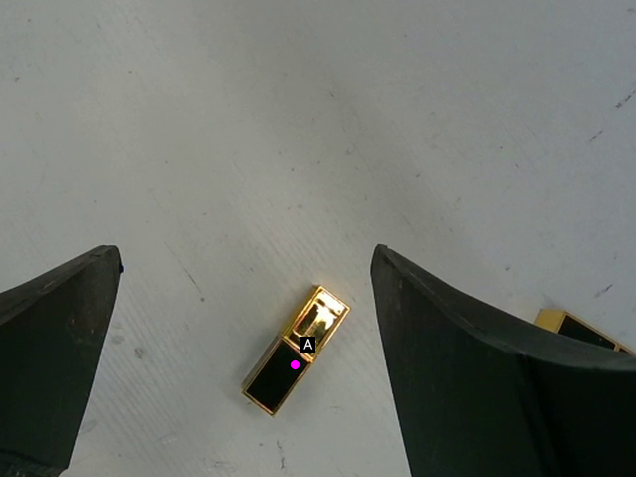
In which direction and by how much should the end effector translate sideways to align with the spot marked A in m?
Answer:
right 0.023 m
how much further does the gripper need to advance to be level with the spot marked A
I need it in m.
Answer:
roughly 0.017 m
